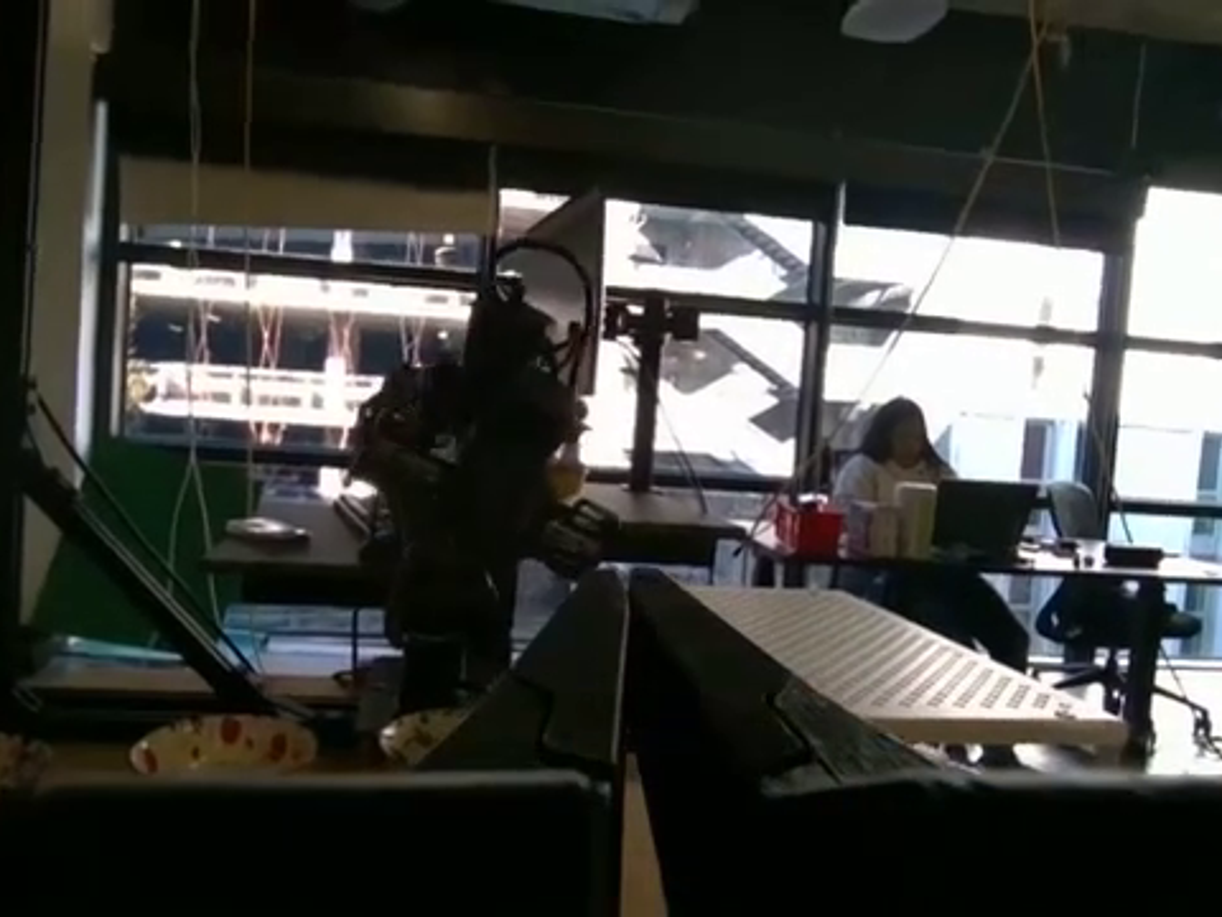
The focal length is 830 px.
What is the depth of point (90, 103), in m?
3.013
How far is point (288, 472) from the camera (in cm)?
337.2
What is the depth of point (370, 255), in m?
3.312
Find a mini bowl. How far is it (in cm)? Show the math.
Location: (416, 729)
Opposite edges: (387, 757), (443, 708)
Size in pixels = √((443 − 387)² + (757 − 708)²) = 74 px
Real size ≈ 5.7 cm
Distance from the camera = focal length × real size / size in pixels = 830 × 5.7 / 74 = 63.9 cm
